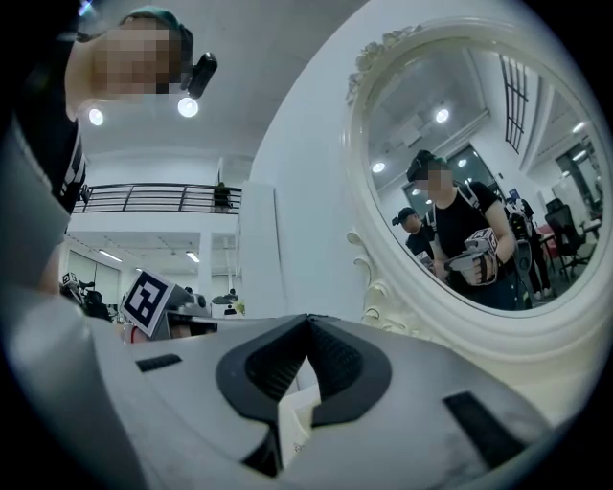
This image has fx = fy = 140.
Input: Point [320, 221] or point [340, 204]: which one is nearer the camera? Tell me briefly.
Output: Weighing point [320, 221] against point [340, 204] for camera distance, the nearer is point [340, 204].
Input: I want to know how far point [232, 202] is from the camera. Tell me briefly.
Output: The camera is separated from point [232, 202] by 3.281 m.
Input: I'd like the distance from the camera to point [418, 295]. Tell me briefly.
Output: From the lens, point [418, 295] is about 0.184 m away.
Input: What's the camera depth reading for point [370, 275]? Tell me briefly.
Output: Point [370, 275] lies at roughly 0.283 m from the camera.
Input: Where along the depth axis is point [413, 334], counting from the camera? Tell me briefly.
Output: Point [413, 334] sits 0.191 m from the camera.
